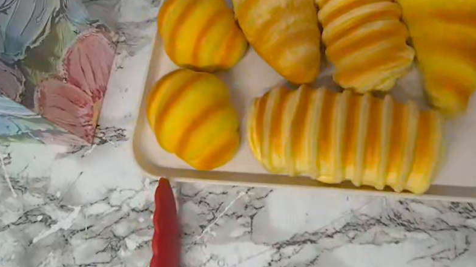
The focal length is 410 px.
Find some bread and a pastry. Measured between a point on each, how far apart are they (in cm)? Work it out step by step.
Bread: pixel (366, 34), depth ≈ 31.5 cm
Pastry: pixel (454, 4), depth ≈ 30.2 cm
Gap in the image plane ≈ 6.6 cm
Depth gap = 31.5 − 30.2 = 1.3 cm
Straight-line distance = √(gap in the image plane² + depth gap²) = √(6.6² + 1.3²) = 6.7 cm
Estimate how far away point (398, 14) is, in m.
0.327
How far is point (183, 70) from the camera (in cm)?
33.6
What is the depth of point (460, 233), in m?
0.287
